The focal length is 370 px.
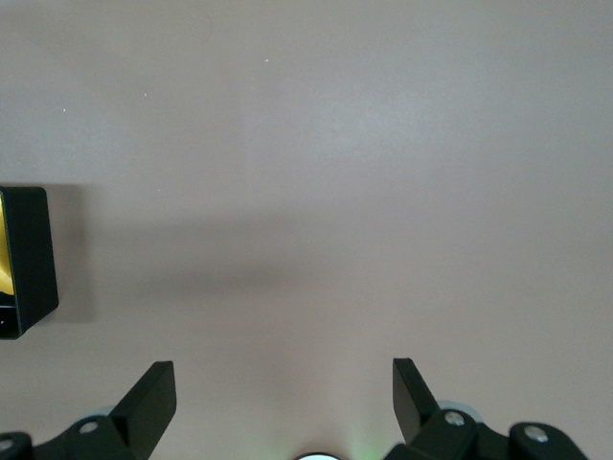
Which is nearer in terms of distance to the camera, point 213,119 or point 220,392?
point 213,119

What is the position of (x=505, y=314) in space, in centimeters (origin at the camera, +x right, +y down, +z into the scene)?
(35.2, 15.0, 66.1)

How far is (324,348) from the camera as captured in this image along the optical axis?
683mm

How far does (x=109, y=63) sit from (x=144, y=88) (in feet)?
0.22

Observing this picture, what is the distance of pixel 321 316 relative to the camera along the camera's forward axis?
67.1 centimetres

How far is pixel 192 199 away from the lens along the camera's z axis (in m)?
0.64

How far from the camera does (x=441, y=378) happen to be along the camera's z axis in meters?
0.69

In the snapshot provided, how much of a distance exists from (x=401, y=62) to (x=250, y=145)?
277 millimetres

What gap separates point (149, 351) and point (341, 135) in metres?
0.53

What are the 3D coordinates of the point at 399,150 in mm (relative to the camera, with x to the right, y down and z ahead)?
(150, -133, 613)

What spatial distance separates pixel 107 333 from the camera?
2.261ft

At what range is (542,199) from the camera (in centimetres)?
62.1

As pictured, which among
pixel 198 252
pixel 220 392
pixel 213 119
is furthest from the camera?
pixel 220 392

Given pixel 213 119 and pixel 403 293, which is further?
pixel 403 293

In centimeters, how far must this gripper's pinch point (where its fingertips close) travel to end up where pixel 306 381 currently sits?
57.8

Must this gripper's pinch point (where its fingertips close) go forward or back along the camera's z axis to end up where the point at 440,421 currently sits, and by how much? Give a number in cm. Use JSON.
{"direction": "back", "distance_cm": 5.9}

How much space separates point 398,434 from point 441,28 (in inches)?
28.57

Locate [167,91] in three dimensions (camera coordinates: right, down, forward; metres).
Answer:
(-0.233, -0.230, 0.605)

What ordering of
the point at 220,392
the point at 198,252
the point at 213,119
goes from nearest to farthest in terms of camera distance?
the point at 213,119 < the point at 198,252 < the point at 220,392

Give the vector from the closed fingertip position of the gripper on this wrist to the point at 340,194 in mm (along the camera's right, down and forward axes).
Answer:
(64, -123, 465)

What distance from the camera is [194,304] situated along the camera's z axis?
0.67 metres

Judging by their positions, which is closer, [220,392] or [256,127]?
[256,127]

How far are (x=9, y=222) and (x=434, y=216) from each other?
2.181ft

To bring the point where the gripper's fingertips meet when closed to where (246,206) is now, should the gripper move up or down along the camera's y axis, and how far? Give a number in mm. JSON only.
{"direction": "up", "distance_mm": 103}

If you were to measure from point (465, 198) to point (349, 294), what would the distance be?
25.9cm

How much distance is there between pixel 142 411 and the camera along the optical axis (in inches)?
4.70

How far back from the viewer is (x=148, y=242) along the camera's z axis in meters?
0.65
